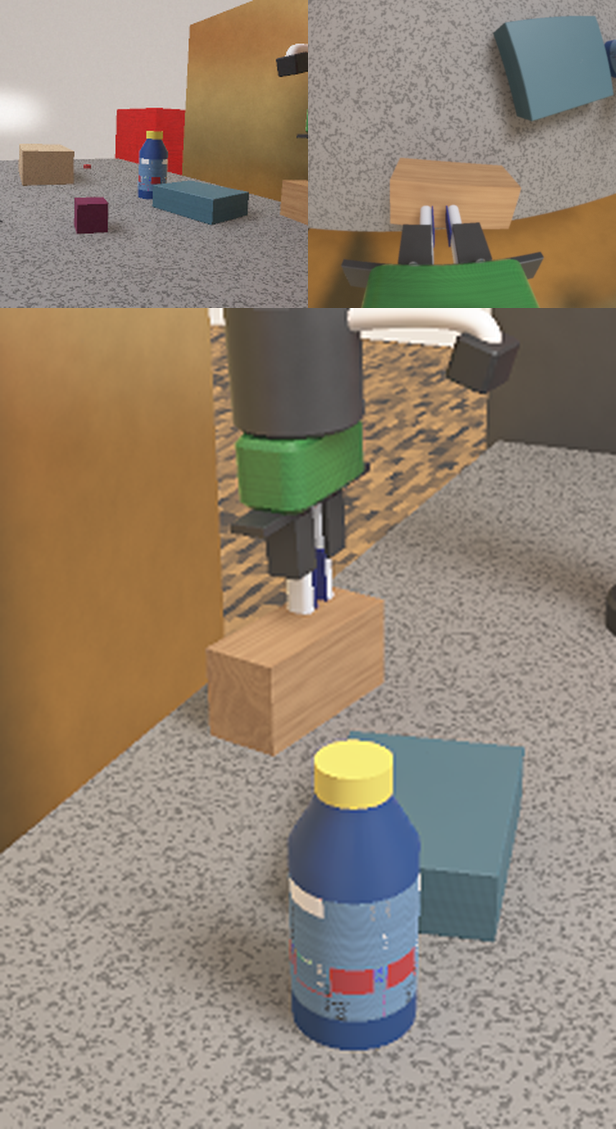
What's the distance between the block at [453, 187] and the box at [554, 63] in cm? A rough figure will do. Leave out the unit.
14
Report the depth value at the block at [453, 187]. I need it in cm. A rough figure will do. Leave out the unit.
16
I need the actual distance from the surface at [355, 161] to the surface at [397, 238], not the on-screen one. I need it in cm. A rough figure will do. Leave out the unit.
52
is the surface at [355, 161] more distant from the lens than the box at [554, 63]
yes
